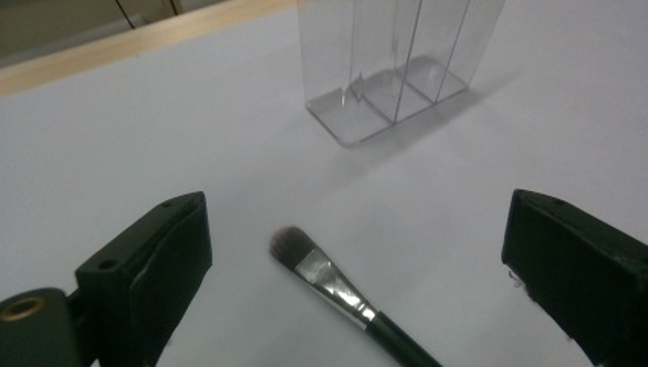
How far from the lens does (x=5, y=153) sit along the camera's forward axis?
0.757 ft

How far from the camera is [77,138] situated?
0.783 ft

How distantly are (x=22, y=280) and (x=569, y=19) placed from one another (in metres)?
0.49

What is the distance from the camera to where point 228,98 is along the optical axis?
26.3 centimetres

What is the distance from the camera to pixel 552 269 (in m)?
0.07

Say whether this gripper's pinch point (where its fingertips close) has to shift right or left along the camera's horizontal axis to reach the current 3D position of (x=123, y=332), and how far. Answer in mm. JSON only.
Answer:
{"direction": "left", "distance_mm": 46}

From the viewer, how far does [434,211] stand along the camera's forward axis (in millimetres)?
199

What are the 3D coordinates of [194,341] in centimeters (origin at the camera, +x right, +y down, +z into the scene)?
(-6.2, 7.5, 15.7)

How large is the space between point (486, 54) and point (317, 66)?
18.0 centimetres

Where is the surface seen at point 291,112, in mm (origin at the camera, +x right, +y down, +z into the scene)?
(-26, -54, 253)

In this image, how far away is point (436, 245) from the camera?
0.19 m

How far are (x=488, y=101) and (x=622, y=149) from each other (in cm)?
9.3

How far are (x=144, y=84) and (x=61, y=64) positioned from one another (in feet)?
0.46

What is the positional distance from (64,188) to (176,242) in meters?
0.19

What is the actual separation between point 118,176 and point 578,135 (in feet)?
1.05

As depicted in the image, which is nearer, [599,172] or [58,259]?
[58,259]

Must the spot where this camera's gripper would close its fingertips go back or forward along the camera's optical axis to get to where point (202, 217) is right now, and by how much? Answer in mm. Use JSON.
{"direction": "back", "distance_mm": 30}

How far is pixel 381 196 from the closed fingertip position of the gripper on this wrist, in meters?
0.10

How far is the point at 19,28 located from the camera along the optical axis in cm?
102.6

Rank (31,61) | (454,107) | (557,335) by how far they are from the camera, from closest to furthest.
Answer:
(557,335)
(454,107)
(31,61)

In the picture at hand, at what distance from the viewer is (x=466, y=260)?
0.589 ft

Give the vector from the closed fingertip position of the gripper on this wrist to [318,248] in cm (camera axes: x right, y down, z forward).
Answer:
(-1.3, 2.8, 6.8)

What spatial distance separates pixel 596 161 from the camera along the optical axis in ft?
0.73

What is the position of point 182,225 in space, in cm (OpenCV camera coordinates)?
(-3.3, 1.0, 7.6)

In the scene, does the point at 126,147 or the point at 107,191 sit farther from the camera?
the point at 126,147

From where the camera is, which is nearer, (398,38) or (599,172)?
(398,38)

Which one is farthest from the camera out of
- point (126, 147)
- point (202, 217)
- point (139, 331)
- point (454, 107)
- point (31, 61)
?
point (31, 61)
